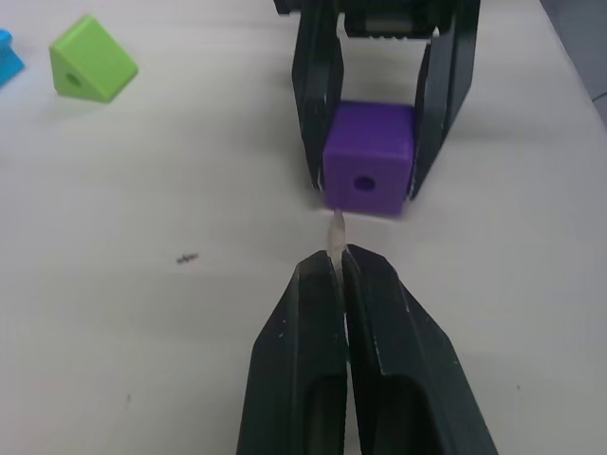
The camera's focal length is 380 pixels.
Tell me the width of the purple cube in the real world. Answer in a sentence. That'd be about 29 mm.
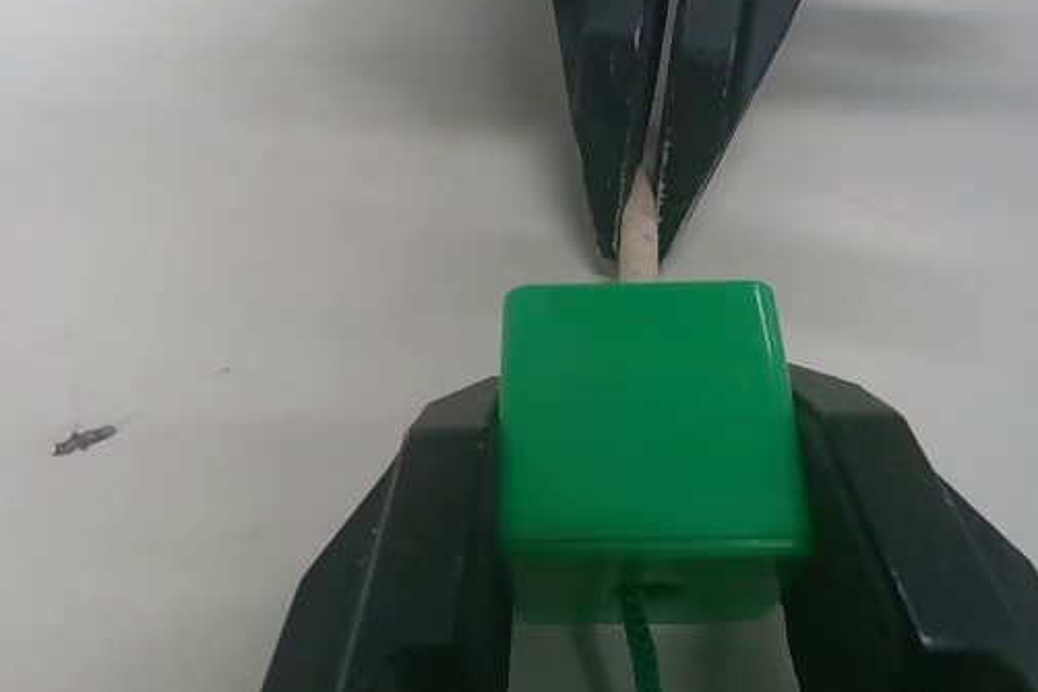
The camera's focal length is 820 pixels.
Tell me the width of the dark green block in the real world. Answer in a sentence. That'd be about 27 mm.
